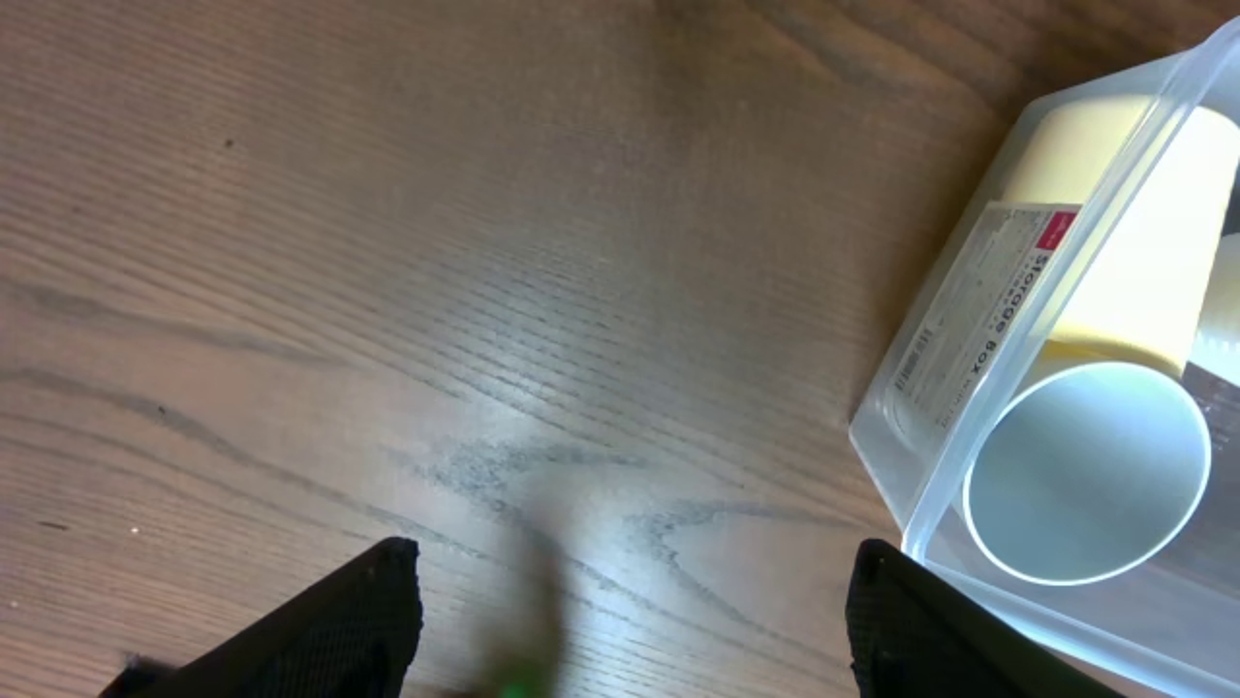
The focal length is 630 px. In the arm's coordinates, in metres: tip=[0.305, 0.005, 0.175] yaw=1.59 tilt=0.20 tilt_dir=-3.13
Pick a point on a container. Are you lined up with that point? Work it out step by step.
Container: pixel (1147, 623)
Where the gripper would land: (622, 320)
Gap right in the image ≈ 0.263 m
Gap up in the image ≈ -0.151 m
Image right, in the arm's axes = (cos(yaw), sin(yaw)) = (cos(1.59), sin(1.59)) = (-0.019, 1.000)
Image up, in the arm's axes = (-sin(yaw), cos(yaw)) = (-1.000, -0.019)
Move = gap right × image right + gap up × image up = 0.263 × (-0.019, 1.000) + (-0.151) × (-1.000, -0.019) = (0.146, 0.266) m
Target = tip + move = (0.305, 0.005) + (0.146, 0.266) = (0.451, 0.271) m
Length of the move = √(0.146² + 0.266²) = 0.303 m
Lined up (within 0.02 m)? 0.303 ≥ 0.02, so no
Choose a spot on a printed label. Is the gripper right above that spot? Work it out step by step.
Printed label: pixel (932, 367)
Where the gripper would land: (622, 320)
Gap right in the image ≈ 0.111 m
Gap up in the image ≈ -0.005 m
Image right, in the arm's axes = (cos(yaw), sin(yaw)) = (cos(1.59), sin(1.59)) = (-0.019, 1.000)
Image up, in the arm's axes = (-sin(yaw), cos(yaw)) = (-1.000, -0.019)
Move = gap right × image right + gap up × image up = 0.111 × (-0.019, 1.000) + (-0.005) × (-1.000, -0.019) = (0.003, 0.111) m
Target = tip + move = (0.305, 0.005) + (0.003, 0.111) = (0.308, 0.116) m
Length of the move = √(0.003² + 0.111²) = 0.111 m
Lined up (within 0.02 m)? 0.111 ≥ 0.02, so no
